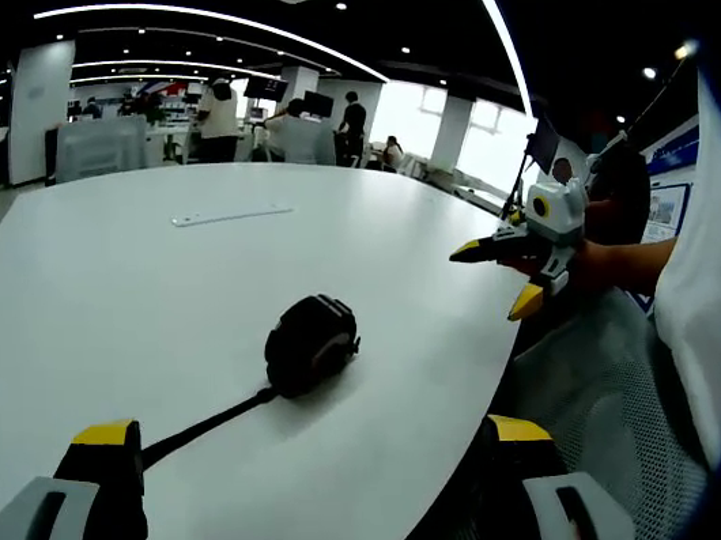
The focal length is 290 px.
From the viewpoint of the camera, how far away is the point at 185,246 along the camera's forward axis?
1.357ft

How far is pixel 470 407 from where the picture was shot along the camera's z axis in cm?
28.9

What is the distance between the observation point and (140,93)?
4.132m

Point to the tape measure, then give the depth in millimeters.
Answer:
(310, 342), 223 millimeters

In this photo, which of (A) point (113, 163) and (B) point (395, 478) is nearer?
(B) point (395, 478)

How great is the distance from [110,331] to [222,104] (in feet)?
10.017

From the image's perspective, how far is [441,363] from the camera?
34.6 centimetres

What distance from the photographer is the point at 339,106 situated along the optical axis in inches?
251.77

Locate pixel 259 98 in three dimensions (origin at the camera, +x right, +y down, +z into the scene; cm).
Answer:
(-131.3, -240.1, 332.1)

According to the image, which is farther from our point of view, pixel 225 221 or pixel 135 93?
pixel 135 93

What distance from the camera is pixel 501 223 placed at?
148.8cm

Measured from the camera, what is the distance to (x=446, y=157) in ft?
17.596

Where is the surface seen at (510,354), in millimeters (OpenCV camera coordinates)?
(246, 130, 408)

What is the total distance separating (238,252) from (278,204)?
0.295 m

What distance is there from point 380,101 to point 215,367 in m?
6.997

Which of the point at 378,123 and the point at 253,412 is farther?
the point at 378,123

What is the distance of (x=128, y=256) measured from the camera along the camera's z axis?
34.3 centimetres

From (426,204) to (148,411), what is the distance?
122.4 cm
